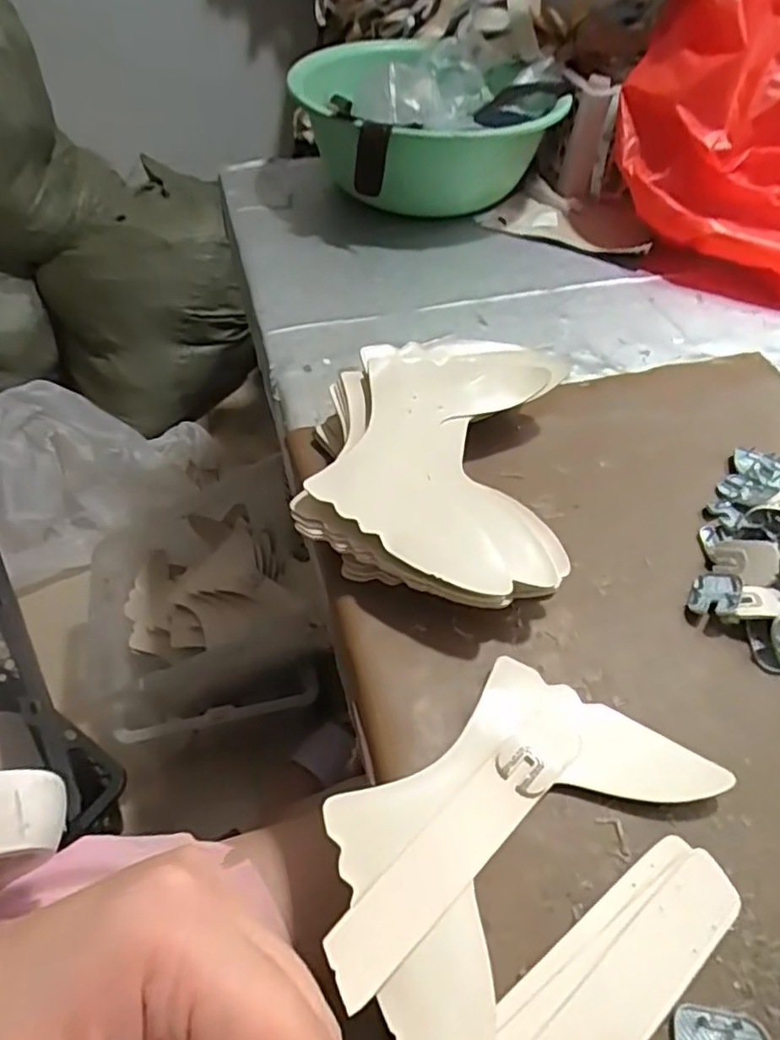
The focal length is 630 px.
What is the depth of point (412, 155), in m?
0.689
